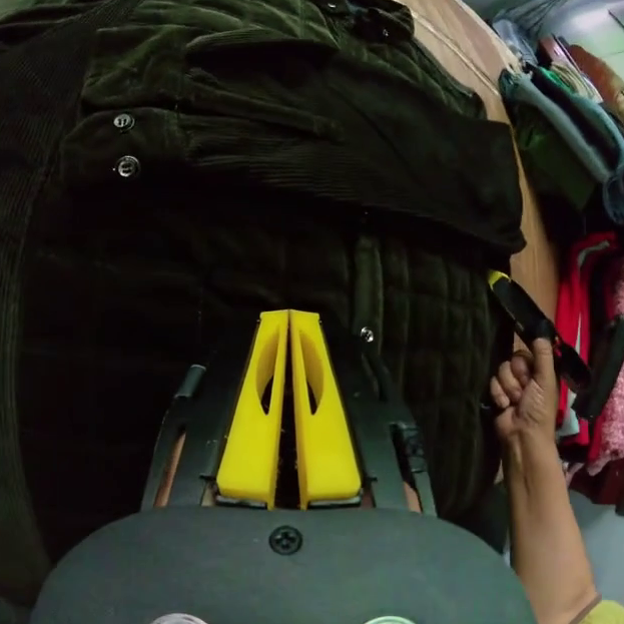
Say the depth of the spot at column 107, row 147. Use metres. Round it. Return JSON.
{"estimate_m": 0.10}
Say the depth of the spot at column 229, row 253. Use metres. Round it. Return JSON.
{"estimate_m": 0.16}
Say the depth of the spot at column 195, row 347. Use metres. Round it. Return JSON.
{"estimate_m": 0.15}
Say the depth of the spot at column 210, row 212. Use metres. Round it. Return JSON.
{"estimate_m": 0.16}
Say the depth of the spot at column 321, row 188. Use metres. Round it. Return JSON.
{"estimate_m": 0.18}
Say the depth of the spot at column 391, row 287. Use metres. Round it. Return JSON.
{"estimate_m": 0.23}
